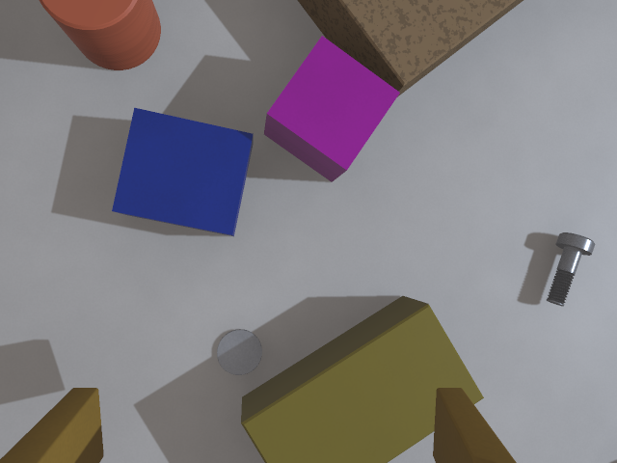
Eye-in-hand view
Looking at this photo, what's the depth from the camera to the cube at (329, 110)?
Approx. 19.8 centimeters.

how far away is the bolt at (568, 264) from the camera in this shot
Approx. 23.4 centimeters.

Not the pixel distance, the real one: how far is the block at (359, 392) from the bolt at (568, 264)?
Approx. 11.3 centimeters.

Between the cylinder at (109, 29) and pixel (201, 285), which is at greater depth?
Pixel (201, 285).

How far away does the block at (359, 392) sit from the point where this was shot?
Approx. 19.7 centimeters.

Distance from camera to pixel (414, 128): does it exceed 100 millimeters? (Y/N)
Y.

